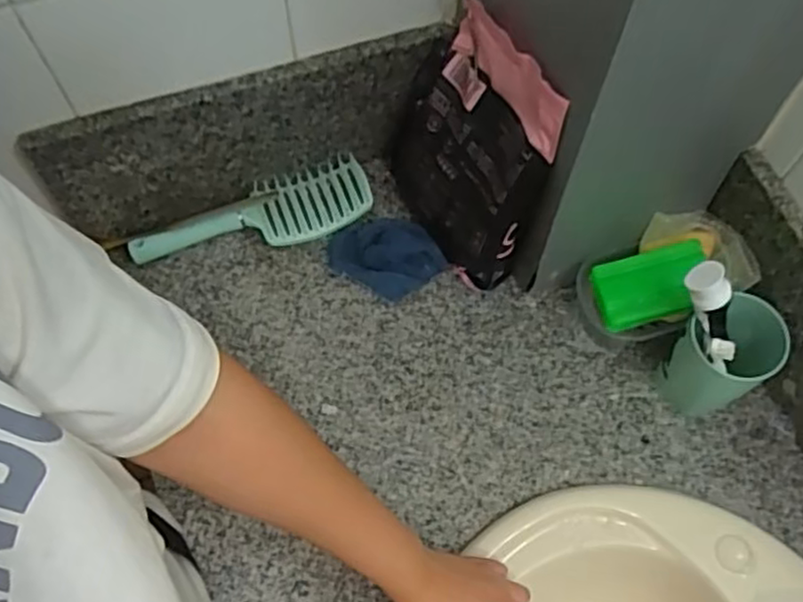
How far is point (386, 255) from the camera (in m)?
0.711
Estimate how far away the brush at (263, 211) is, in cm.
74.1
